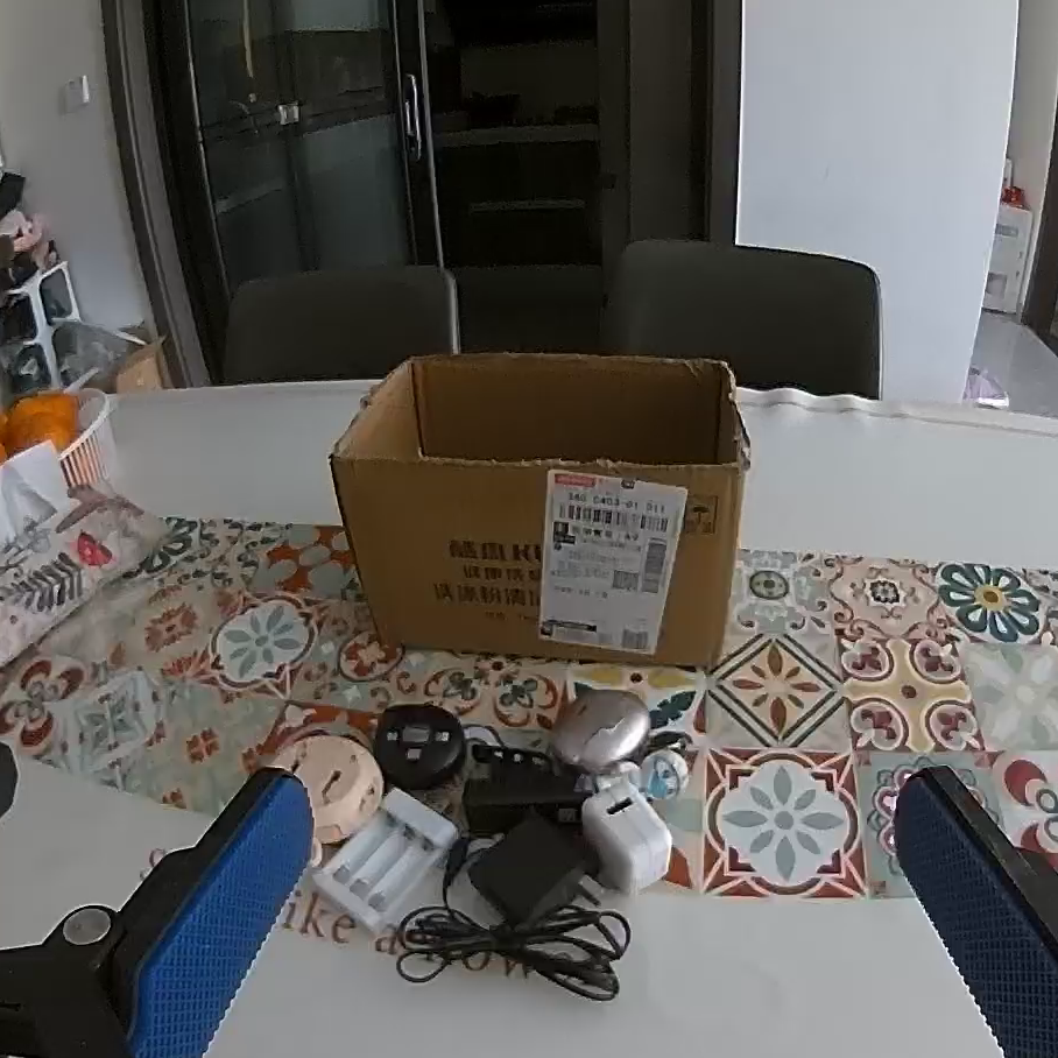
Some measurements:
Query: Between the cardboard box near [505, 489] and the white plug charger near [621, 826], which one is actually smaller?
Options: the cardboard box | the white plug charger
Result: the white plug charger
Query: On screen, must the white plug charger move down or up to reach the cardboard box near [505, 489]?
Options: up | down
Result: up
